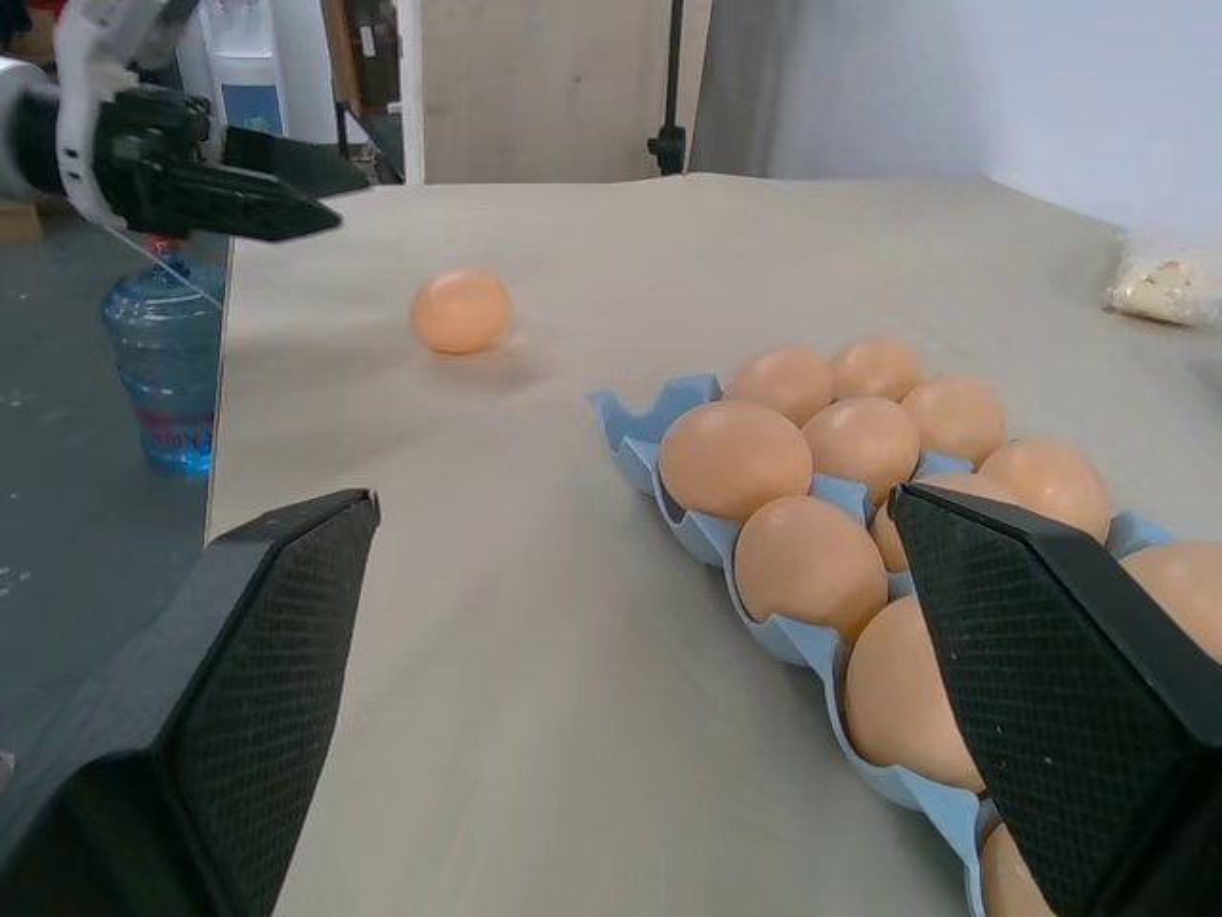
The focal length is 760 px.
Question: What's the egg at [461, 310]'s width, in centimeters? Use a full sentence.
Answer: The egg at [461, 310] is roughly 4.9 centimeters across.

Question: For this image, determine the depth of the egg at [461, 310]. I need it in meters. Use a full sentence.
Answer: The egg at [461, 310] appears at a camera distance of 0.372 meters.

